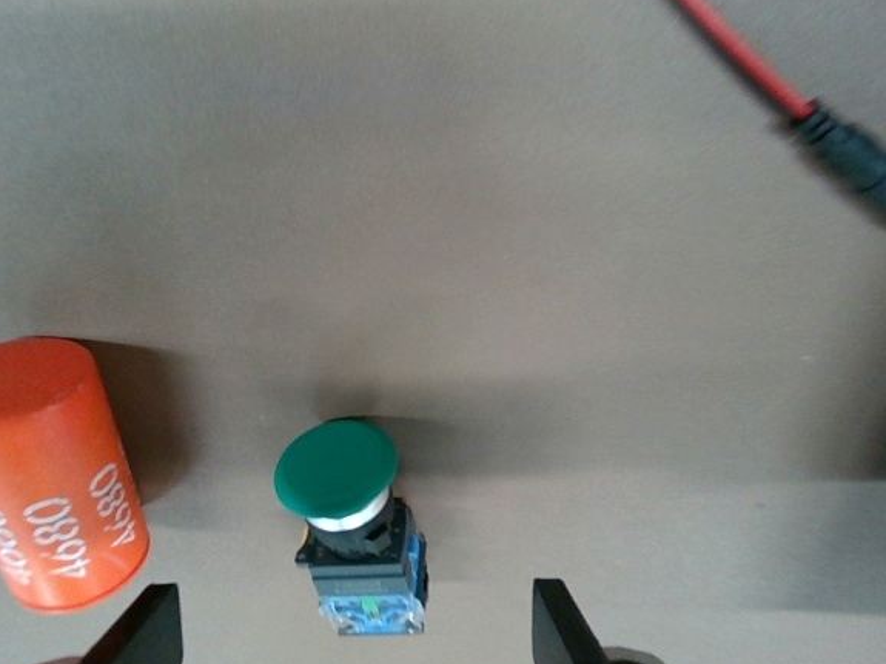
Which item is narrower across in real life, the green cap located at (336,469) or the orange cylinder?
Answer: green cap
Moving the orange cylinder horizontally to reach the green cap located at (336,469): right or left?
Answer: right
